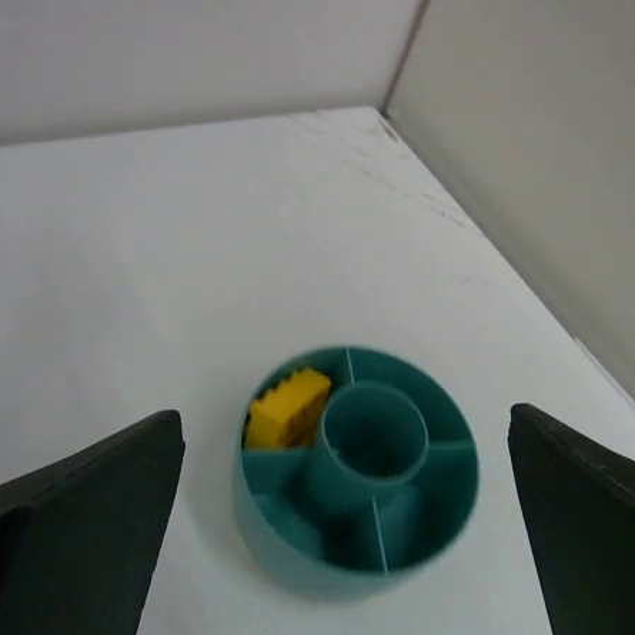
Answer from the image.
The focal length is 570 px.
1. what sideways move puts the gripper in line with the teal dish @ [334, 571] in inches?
0.4 inches left
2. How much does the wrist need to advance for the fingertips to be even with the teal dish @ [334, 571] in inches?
0.6 inches
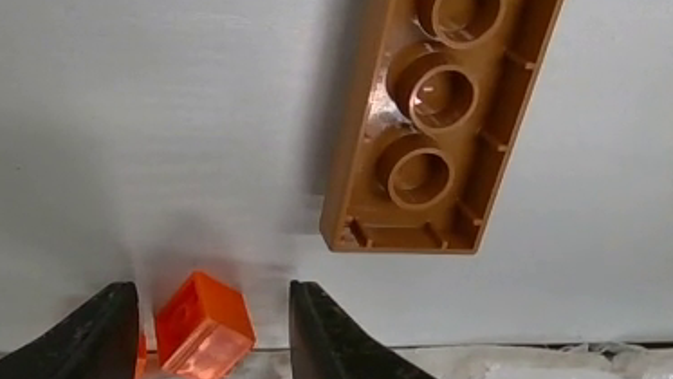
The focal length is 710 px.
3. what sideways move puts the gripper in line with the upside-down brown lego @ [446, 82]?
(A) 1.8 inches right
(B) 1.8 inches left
(A)
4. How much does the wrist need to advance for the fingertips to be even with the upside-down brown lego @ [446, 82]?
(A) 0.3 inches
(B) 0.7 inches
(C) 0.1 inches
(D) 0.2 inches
(B)
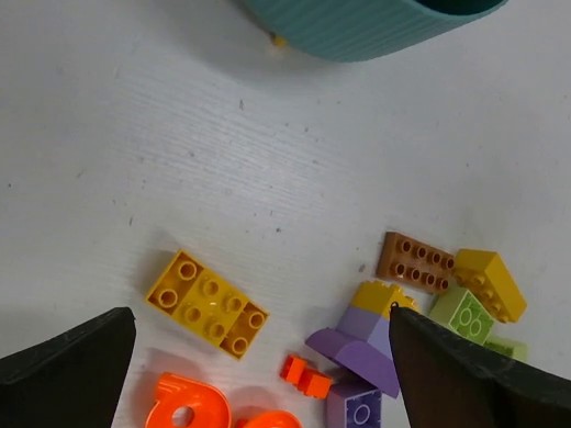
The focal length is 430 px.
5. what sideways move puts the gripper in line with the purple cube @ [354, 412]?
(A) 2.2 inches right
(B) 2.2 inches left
(A)
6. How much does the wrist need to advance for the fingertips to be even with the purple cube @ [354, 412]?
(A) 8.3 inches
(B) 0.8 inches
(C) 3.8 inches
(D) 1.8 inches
(B)
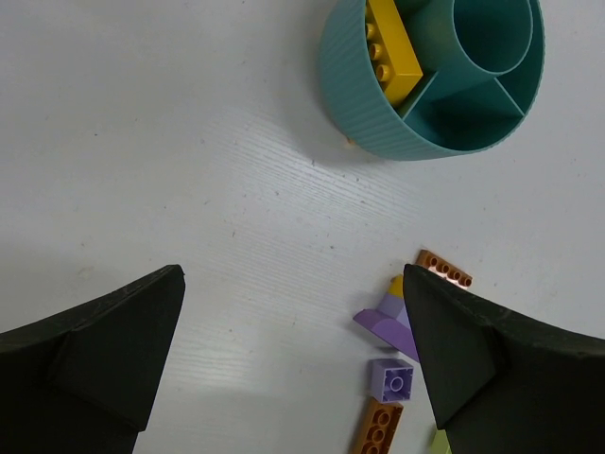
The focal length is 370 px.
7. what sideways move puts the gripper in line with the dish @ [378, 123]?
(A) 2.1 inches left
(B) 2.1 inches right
(B)
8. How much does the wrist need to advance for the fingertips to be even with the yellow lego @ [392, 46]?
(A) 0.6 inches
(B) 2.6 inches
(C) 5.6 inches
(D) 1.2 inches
(C)
